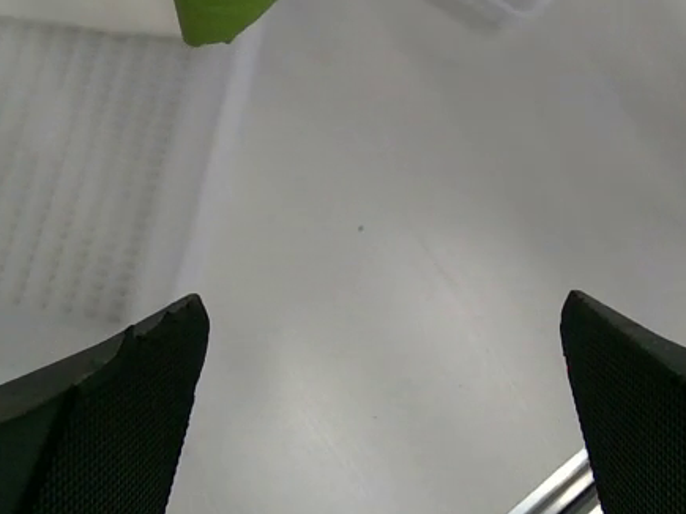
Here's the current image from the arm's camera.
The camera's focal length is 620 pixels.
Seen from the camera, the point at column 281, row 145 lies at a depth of 0.48 m.
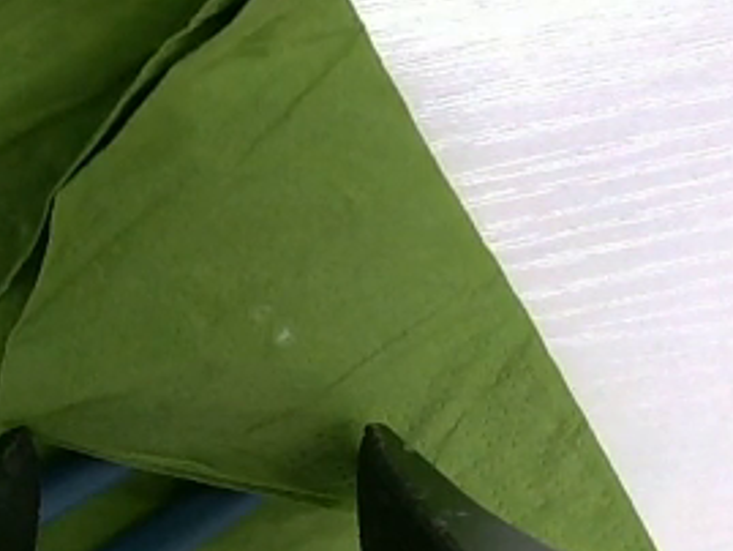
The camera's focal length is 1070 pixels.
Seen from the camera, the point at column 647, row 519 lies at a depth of 0.17 m.
